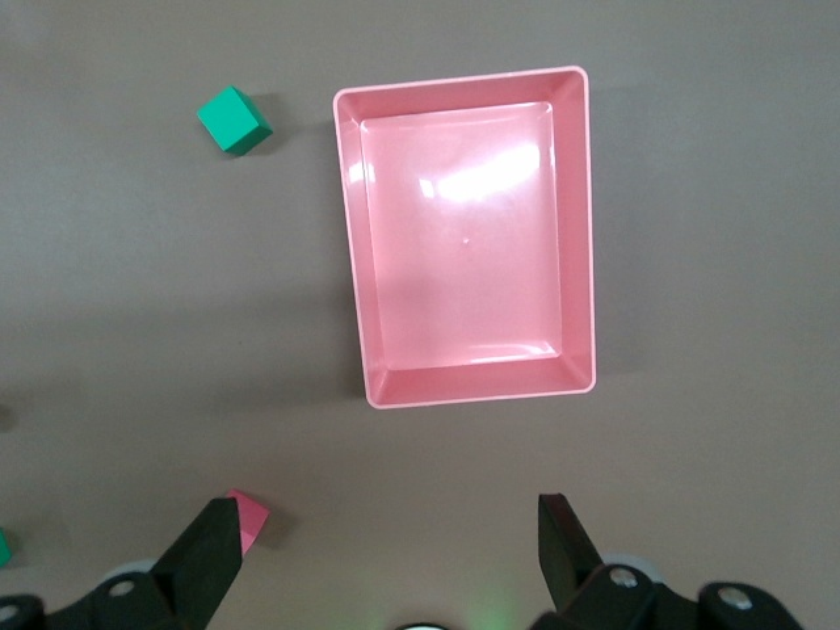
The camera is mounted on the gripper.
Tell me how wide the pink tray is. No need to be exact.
245 millimetres
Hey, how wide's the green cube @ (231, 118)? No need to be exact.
55 millimetres
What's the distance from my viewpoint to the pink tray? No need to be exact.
584 millimetres
